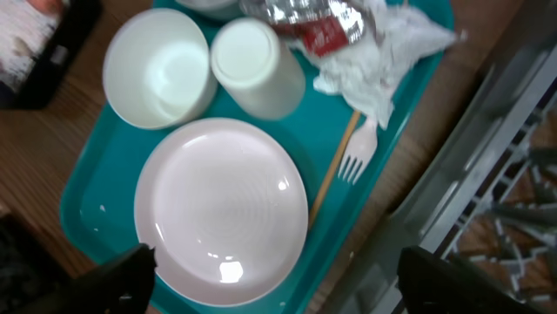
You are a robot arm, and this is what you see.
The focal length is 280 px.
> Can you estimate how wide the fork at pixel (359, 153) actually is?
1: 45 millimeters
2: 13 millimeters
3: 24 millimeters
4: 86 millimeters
3
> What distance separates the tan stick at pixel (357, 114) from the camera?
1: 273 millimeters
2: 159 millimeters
1
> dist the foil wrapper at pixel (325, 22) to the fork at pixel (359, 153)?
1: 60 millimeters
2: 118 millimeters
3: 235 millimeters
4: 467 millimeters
2
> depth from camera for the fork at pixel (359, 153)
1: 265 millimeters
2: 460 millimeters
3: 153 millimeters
1
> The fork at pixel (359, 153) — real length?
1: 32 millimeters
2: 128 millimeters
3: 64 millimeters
3
